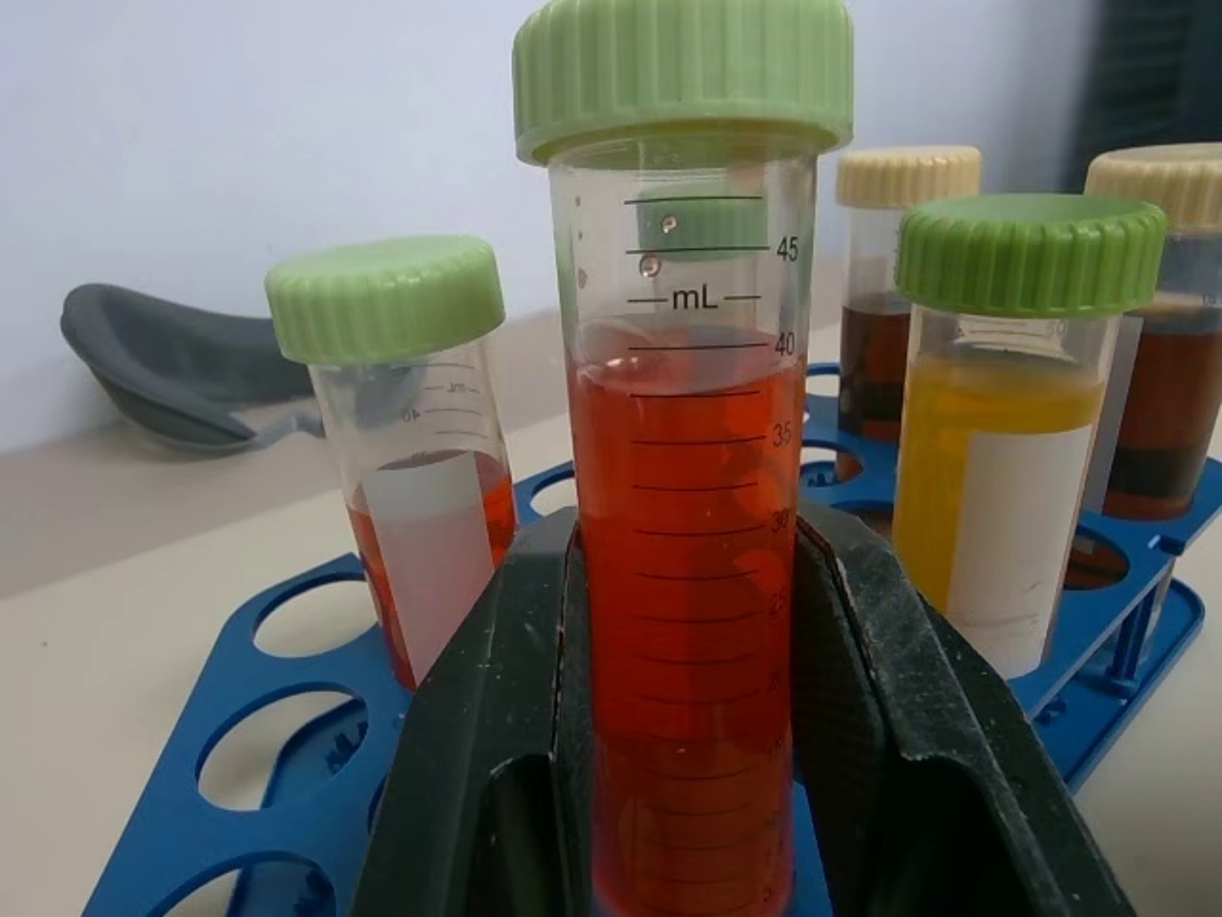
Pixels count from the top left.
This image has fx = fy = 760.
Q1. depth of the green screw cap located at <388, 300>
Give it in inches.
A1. Around 4.3 in.

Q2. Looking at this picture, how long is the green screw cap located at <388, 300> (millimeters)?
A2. Around 34 mm.

